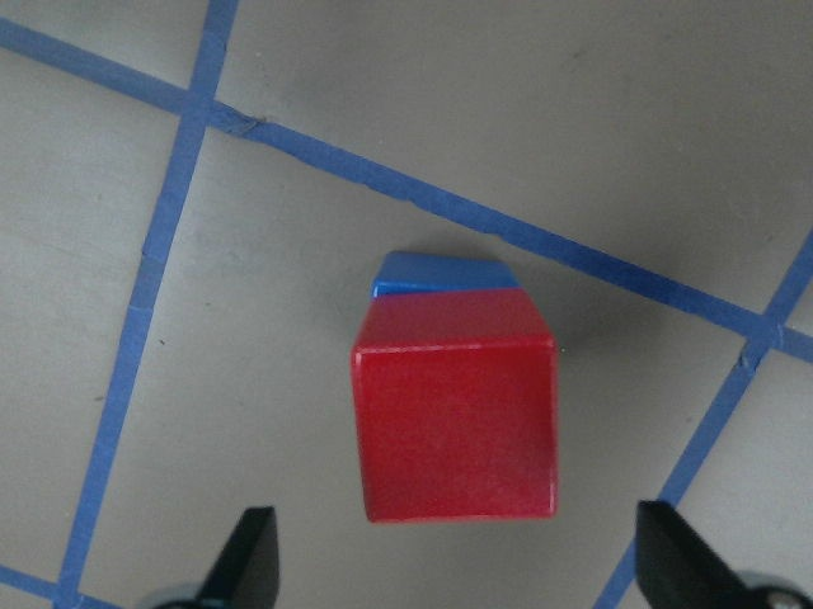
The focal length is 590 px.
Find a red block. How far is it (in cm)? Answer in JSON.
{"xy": [452, 368], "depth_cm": 14.2}
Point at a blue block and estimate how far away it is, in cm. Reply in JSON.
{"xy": [408, 273], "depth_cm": 20.0}
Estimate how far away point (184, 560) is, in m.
0.275
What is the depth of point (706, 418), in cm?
24.6
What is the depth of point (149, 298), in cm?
24.1
